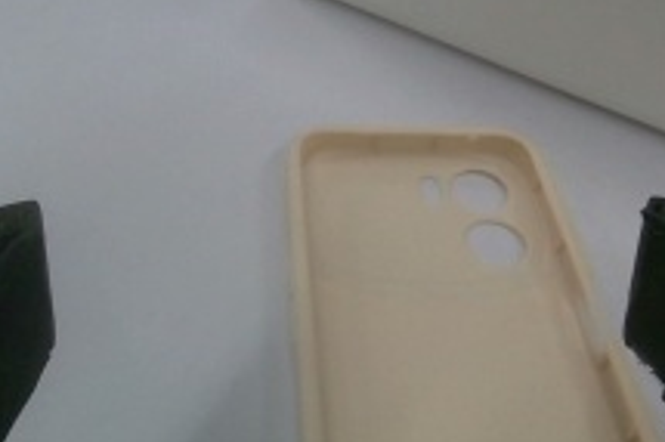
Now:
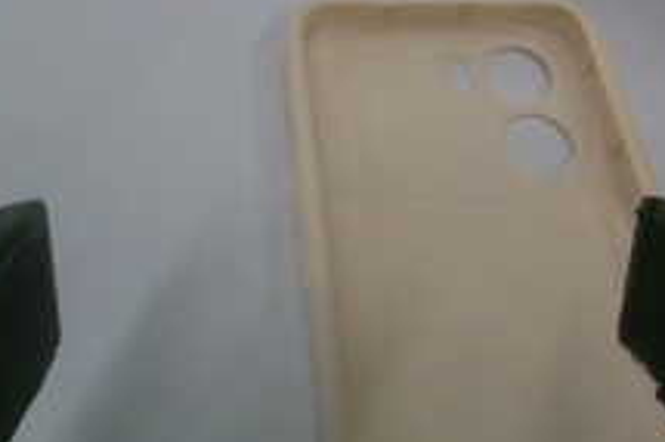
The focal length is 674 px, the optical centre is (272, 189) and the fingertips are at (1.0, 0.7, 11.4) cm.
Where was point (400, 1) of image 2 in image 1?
[381, 131]
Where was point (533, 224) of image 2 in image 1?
[491, 305]
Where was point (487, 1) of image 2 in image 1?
[452, 132]
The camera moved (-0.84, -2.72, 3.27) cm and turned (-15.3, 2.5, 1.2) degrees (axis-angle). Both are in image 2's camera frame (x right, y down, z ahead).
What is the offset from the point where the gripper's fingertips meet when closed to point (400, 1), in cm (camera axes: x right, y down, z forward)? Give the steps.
In image 1: (381, 131)
Lens distortion: small
With the camera's turn undone = (381, 131) rotated by (15.3, -2.5, -1.2) degrees = (353, -60)
Disparity in y = -60 - 1 = -61 px
Pixels from centre = -60 - 189 = -249 px
Depth = (focal length · move down - pixels from centre · move ahead) / disparity = (674 · (-2.72) - (-249) · 3.27) / (-61) = (-1833.28 - (-814.23)) / (-61) = -1019.05 / (-61) = 16.7 cm
Right of the camera = (x - centre x) · depth / focal length = (400 - 272) · 16.7 / 674 = 3.2 cm
Down from the camera = (y - centre y) · depth / focal length = (1 - 189) · 16.7 / 674 = -4.7 cm
Offset = (right, down, depth) - fingertips = (3.2, -4.7, 16.7) - (1.0, 0.7, 11.4) = (2.2, -5.4, 5.3) cm
Between the fingers? no
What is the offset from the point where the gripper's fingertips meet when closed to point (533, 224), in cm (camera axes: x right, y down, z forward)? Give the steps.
In image 1: (491, 305)
Lens distortion: small
With the camera's turn undone = (491, 305) rotated by (15.3, -2.5, -1.2) degrees = (457, 119)
Disparity in y = 119 - 224 = -105 px
Pixels from centre = 119 - 189 = -70 px
Depth = (focal length · move down - pixels from centre · move ahead) / disparity = (674 · (-2.72) - (-70) · 3.27) / (-105) = (-1833.28 - (-228.9)) / (-105) = -1604.38 / (-105) = 15.3 cm
Right of the camera = (x - centre x) · depth / focal length = (533 - 272) · 15.3 / 674 = 5.9 cm
Down from the camera = (y - centre y) · depth / focal length = (224 - 189) · 15.3 / 674 = 0.8 cm
Offset = (right, down, depth) - fingertips = (5.9, 0.8, 15.3) - (1.0, 0.7, 11.4) = (4.9, 0.1, 3.9) cm
Between the fingers? no
